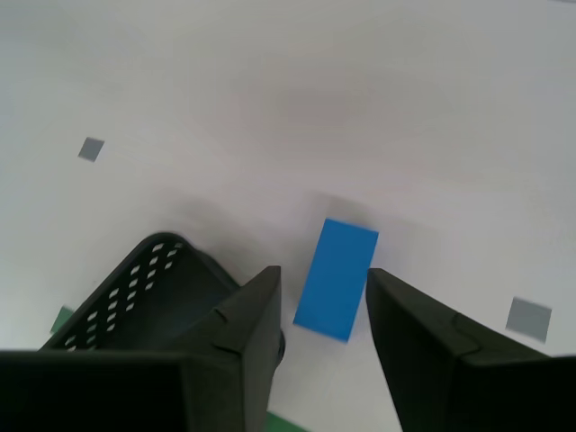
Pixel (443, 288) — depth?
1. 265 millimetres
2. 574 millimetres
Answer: 1.
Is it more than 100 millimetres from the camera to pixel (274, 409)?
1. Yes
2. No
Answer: 1.
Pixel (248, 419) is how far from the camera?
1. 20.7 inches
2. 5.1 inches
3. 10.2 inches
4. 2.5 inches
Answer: 4.
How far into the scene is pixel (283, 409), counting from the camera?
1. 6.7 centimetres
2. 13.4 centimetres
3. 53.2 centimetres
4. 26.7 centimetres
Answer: 4.
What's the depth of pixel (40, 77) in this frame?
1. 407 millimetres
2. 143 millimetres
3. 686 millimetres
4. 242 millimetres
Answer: 1.
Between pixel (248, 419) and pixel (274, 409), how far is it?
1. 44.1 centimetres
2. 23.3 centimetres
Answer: 2.
